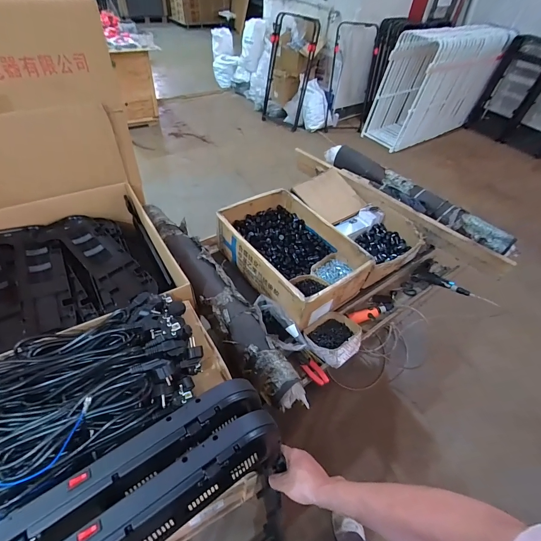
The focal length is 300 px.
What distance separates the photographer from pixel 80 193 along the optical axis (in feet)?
3.38

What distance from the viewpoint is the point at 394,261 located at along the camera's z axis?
3.929ft

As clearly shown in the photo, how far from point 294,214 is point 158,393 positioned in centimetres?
97.1

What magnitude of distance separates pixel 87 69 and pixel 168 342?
77.7 centimetres

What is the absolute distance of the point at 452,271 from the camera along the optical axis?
145.8 cm

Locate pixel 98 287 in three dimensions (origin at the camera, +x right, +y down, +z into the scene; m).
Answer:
(-0.488, 0.048, 0.864)

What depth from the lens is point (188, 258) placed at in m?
0.95

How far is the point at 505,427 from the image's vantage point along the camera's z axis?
1.30 metres

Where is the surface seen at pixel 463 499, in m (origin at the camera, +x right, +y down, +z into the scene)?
(0.248, 0.293, 0.387)

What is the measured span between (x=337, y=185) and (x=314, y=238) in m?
0.37

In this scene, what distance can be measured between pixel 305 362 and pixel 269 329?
161 millimetres

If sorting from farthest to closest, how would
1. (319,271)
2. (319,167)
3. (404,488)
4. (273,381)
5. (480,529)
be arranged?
(319,167), (319,271), (273,381), (404,488), (480,529)

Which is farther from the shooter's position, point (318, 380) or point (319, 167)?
point (319, 167)

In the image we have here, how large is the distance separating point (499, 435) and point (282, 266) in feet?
4.08

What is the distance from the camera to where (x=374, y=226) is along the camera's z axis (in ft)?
4.59

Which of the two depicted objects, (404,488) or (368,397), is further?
(368,397)

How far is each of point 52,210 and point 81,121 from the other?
1.040ft

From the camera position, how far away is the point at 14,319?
0.78 m

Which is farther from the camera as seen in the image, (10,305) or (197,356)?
(10,305)

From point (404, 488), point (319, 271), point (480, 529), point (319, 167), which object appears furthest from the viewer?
point (319, 167)

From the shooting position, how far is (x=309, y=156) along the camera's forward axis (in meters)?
1.54

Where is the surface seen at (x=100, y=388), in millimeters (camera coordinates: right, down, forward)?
(-280, 195, 500)

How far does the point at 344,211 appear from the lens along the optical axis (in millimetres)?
1402
